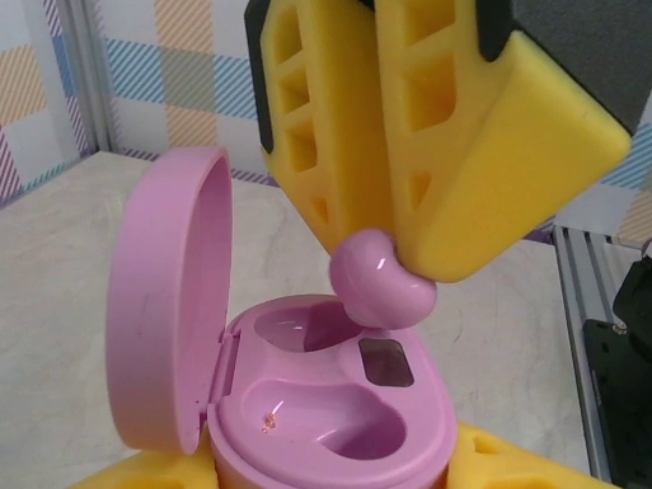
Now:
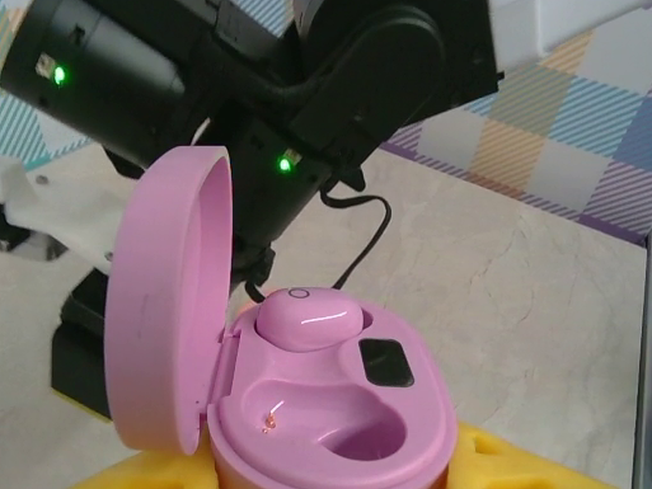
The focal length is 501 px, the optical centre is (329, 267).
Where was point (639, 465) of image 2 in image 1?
[595, 466]
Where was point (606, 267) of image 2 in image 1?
[522, 270]
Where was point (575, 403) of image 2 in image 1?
[522, 415]
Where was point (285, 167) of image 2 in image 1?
hidden
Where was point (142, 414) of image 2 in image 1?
on the gripper
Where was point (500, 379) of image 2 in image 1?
hidden
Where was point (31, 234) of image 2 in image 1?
moved
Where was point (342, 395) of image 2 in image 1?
moved
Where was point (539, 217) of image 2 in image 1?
hidden
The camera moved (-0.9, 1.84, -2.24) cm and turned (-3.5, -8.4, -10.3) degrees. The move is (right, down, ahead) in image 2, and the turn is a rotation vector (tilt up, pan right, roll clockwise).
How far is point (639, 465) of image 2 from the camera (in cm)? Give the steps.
Match in image 1: (595, 466)
Lens distortion: small
With the camera's turn undone = (595, 466) rotated by (3.5, 8.4, 10.3) degrees = (647, 501)
Shift in y = 501 - 465 = 36 px
Pixels from centre = 501 - 267 = 234 px
Depth = (focal length * move down - pixels from centre * move ahead) / shift = (501 * 1.84 - 234 * (-2.24)) / 36 = (921.84 - (-524.16)) / 36 = 1446 / 36 = 40.2 cm
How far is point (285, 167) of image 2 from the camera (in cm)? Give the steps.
Match in image 1: hidden, so can't triangulate
Depth by eye: about 19.7 cm
